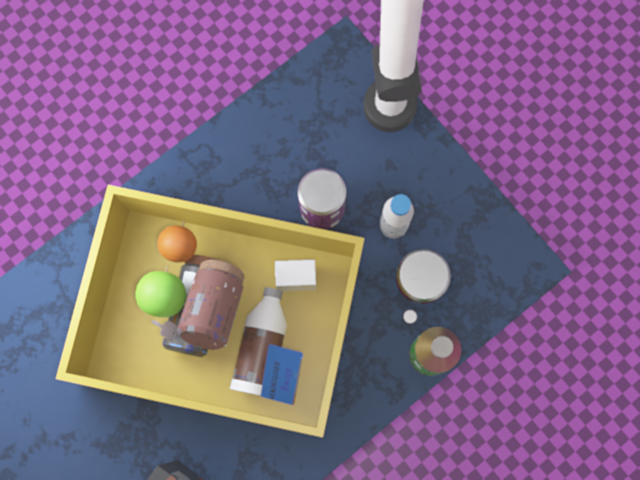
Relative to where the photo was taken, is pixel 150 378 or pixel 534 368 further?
pixel 534 368

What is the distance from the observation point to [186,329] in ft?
4.217

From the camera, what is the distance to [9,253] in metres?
2.178

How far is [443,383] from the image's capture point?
210.7 centimetres

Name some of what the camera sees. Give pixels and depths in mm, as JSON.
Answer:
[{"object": "can", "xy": [322, 198], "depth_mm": 1369}]

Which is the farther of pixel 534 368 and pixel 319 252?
pixel 534 368

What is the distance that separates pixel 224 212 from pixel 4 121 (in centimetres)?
113.1

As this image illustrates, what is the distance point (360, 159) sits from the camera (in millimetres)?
1496

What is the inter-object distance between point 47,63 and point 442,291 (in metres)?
1.348

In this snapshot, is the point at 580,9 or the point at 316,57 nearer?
the point at 316,57

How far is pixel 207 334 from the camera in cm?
128.0

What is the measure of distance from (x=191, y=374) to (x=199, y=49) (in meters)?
1.112

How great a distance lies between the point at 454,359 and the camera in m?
1.309

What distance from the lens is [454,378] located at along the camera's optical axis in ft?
6.921

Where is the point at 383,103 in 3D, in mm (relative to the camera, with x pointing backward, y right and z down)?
(-1431, 102, -219)

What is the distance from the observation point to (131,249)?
1465 millimetres

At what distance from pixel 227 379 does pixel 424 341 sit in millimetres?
329

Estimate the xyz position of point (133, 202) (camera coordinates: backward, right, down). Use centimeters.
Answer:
(-140.1, -29.3, -5.9)
